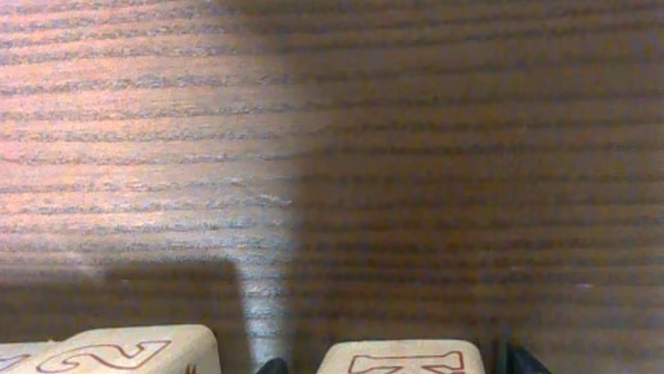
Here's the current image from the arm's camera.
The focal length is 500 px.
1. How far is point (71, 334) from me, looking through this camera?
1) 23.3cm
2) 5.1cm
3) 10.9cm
3)
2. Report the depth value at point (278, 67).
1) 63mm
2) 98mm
2)
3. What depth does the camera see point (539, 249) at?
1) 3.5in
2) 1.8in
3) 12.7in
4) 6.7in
1)
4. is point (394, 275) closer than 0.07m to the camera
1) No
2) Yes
1)
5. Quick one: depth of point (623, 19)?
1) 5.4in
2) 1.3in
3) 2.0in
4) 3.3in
4)
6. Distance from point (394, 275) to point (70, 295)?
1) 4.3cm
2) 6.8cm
2)
